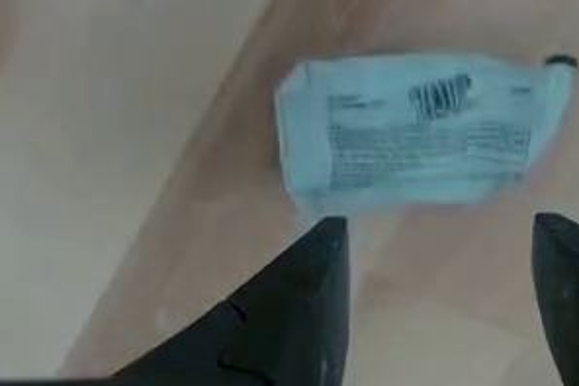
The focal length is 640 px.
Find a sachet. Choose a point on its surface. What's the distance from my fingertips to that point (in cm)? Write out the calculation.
Where the fingertips would meet: at (437, 234), depth ≈ 11.0 cm
Sachet: at (421, 132), depth ≈ 13.1 cm
Forward = object depth - fingertip depth = 13.1 - 11.0 = 2.1 cm
Right of the fingertips ≈ -0.1 cm
Down from the fingertips ≈ -1.7 cm
Straight-line distance = √(forward² + right² + down²) = √(2.1² + (-0.1)² + (-1.7)²) = 2.7 cm
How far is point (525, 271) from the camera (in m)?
0.153
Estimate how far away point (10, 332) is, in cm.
12.3
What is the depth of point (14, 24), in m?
0.107
